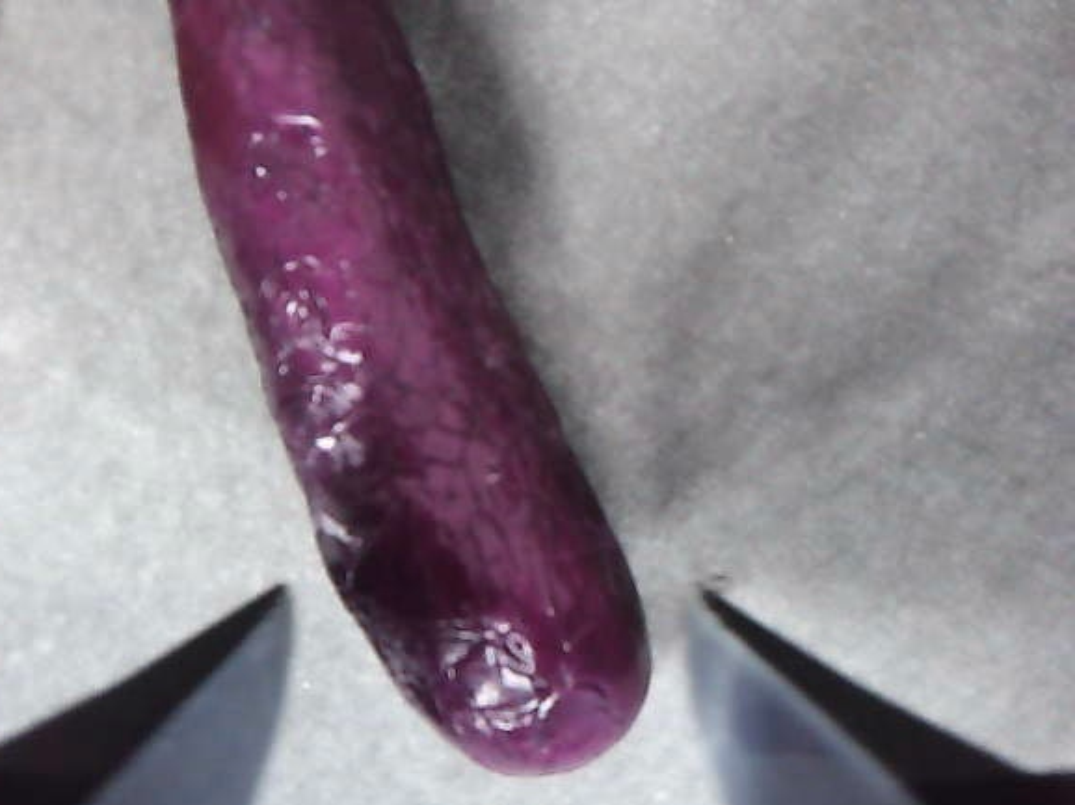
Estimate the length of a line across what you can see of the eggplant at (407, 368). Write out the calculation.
True span ≈ 3.9 cm
Edges: (279, 423), (512, 324)
Span in pixels = √((512 − 279)² + (423 − 324)²) = 253 px
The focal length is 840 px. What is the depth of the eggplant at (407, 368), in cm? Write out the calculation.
Distance from the camera = focal length × true span ÷ span in pixels = 840 × 3.9 ÷ 253 = 12.9 cm
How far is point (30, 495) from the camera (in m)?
0.178
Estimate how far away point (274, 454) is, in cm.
16.4
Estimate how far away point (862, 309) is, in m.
0.135
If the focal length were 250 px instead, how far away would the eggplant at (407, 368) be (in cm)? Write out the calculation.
Distance from the camera = focal length × true span ÷ span in pixels = 250 × 3.9 ÷ 253 = 3.9 cm
